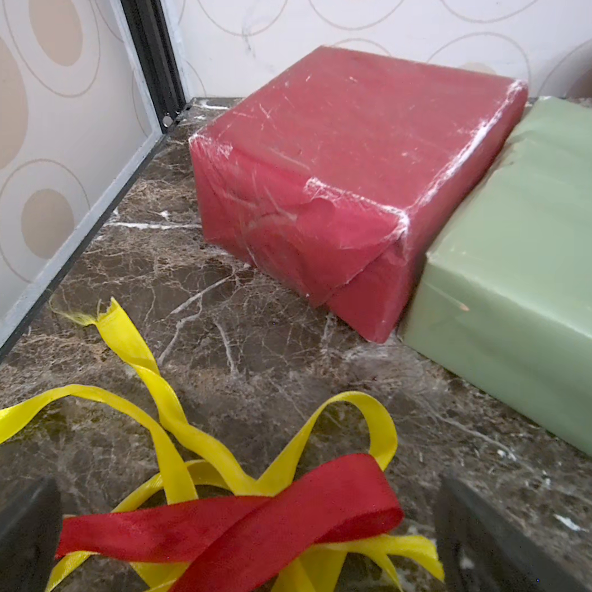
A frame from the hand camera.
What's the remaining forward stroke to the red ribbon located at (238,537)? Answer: 1.4 centimetres
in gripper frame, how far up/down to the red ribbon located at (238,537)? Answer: 3.9 centimetres down
